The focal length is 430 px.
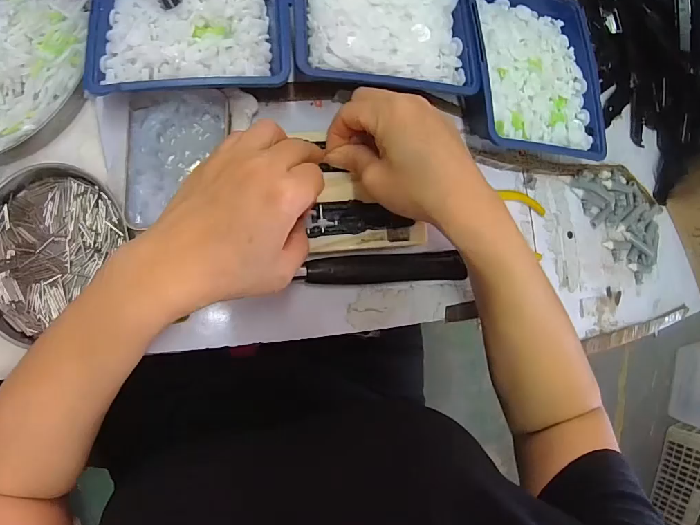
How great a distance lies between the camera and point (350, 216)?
0.309m

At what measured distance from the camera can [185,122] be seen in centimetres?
29.7

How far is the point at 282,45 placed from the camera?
267mm

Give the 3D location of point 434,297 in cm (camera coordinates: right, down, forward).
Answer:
(6.9, 2.8, 34.0)

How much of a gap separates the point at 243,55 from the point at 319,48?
0.182ft

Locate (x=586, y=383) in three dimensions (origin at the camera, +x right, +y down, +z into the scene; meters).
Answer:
(0.197, 0.094, 0.297)

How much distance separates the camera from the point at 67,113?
25.7 cm

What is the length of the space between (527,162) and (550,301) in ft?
0.449

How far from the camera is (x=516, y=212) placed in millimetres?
368

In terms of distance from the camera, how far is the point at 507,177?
0.373 m

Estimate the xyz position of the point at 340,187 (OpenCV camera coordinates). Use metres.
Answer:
(-0.006, -0.054, 0.305)

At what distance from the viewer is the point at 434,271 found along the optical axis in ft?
1.112

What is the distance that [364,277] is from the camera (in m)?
0.320

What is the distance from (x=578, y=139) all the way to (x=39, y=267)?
18.46 inches

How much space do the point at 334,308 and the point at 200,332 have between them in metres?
0.101

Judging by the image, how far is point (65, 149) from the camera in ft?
0.898

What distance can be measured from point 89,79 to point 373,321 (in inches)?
10.79
